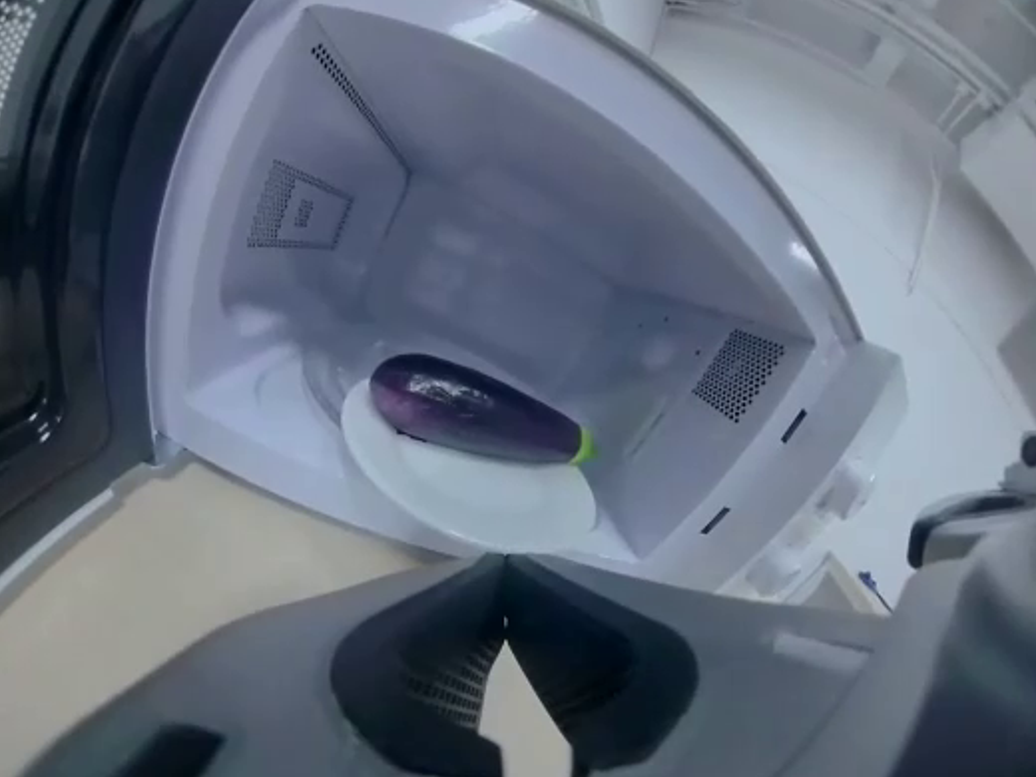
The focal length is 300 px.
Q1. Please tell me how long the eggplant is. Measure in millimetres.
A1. around 132 mm

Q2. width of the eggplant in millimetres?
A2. Roughly 39 mm.

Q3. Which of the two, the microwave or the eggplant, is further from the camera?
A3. The farther one is the microwave.

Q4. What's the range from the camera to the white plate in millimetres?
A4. It's roughly 134 mm from the lens.

